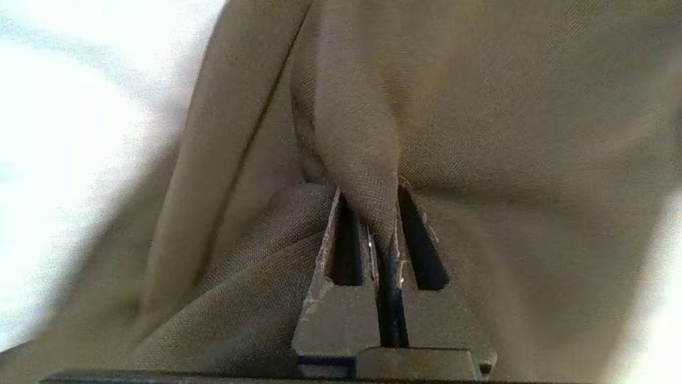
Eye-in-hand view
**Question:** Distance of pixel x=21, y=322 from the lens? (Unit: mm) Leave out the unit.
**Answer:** 165

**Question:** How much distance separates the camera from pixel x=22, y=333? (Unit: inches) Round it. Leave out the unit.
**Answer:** 7

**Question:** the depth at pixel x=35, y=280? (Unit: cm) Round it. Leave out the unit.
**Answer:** 17

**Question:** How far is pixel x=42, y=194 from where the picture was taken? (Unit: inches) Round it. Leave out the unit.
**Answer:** 6

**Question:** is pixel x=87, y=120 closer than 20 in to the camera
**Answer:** yes

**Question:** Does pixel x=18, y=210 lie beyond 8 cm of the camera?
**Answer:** yes

